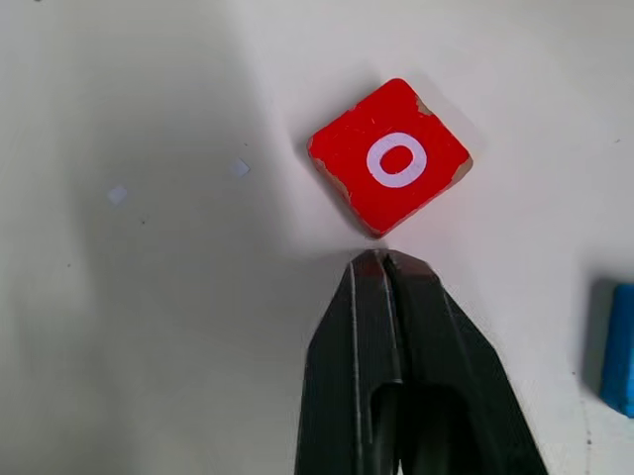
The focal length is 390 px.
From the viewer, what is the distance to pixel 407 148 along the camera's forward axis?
0.341ft

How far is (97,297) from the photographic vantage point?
123 mm

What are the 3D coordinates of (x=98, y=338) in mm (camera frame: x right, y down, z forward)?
(-67, 32, 121)

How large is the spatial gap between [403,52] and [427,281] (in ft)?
0.266

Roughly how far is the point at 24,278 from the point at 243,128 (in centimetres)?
8.6

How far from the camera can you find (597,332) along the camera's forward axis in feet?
0.336

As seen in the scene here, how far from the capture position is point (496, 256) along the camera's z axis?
0.107 m

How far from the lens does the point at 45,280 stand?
12.4 cm

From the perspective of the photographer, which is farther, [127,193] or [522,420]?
[127,193]

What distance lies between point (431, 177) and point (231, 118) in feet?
0.217

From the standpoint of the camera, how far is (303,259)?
0.373ft

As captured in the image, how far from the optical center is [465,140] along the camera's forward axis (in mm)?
114

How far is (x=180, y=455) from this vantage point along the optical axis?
11.2 centimetres

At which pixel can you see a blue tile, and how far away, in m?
(616, 346), 0.099 m

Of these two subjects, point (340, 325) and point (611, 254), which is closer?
point (340, 325)

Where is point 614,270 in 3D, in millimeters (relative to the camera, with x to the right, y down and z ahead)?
(82, 9, 105)

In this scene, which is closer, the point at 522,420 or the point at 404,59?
the point at 522,420

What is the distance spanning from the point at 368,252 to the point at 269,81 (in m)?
0.068
